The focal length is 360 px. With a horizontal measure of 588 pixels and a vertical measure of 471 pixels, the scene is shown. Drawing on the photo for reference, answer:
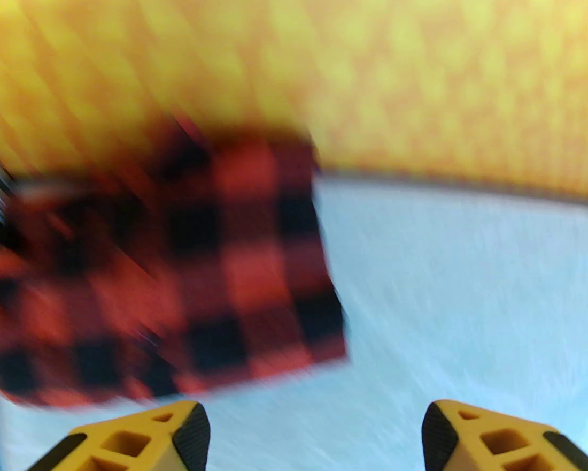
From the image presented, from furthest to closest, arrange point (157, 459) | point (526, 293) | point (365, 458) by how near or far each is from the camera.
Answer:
point (526, 293) > point (365, 458) > point (157, 459)

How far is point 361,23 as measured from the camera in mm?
189

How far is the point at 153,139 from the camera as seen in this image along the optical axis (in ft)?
0.915

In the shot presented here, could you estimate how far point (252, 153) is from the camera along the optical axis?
25.6cm

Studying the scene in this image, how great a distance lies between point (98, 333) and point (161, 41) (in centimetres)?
19.3

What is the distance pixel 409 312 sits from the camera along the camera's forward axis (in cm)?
29.3

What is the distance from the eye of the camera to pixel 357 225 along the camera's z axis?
31.8cm

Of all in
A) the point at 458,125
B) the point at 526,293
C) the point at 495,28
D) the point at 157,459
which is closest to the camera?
the point at 157,459

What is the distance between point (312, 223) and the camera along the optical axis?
265 millimetres

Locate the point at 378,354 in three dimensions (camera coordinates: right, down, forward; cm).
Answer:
(6.8, 9.6, 27.5)

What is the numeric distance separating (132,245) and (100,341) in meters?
0.069

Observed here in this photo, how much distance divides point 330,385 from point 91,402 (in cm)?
18.3

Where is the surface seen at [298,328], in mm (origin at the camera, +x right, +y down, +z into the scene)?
(3, 63, 240)

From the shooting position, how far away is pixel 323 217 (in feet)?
1.036

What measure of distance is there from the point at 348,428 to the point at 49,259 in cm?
25.7

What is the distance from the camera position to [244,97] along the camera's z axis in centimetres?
24.8

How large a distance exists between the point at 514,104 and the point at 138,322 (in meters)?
0.339

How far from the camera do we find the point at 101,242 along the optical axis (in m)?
0.218

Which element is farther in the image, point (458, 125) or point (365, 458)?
point (458, 125)

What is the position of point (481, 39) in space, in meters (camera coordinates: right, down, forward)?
(0.128, -0.135, 0.192)

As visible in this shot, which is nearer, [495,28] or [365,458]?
[495,28]

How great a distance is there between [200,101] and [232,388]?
21.5 cm

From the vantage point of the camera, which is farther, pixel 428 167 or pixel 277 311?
pixel 428 167
